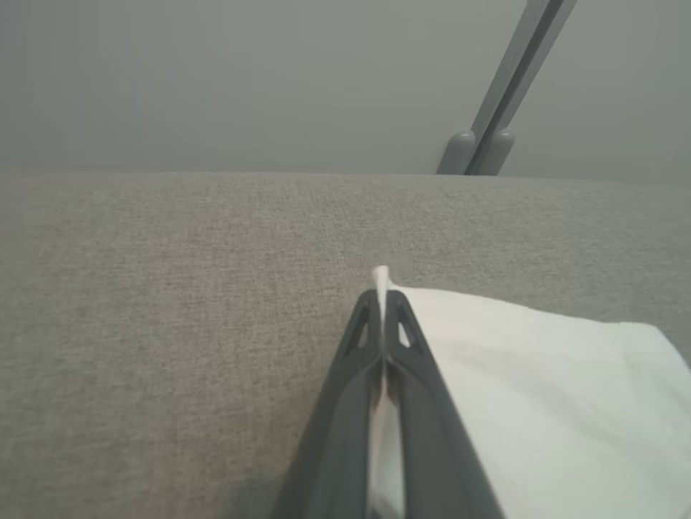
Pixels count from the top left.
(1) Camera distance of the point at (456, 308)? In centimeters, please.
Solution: roughly 13.6 cm
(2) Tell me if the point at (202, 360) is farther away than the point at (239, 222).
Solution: no
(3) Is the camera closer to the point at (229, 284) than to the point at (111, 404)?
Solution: no
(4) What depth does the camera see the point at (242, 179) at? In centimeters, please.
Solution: roughly 17.2 cm
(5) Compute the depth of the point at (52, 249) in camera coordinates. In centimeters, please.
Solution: roughly 12.9 cm
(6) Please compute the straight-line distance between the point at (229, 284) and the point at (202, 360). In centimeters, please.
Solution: roughly 2.9 cm
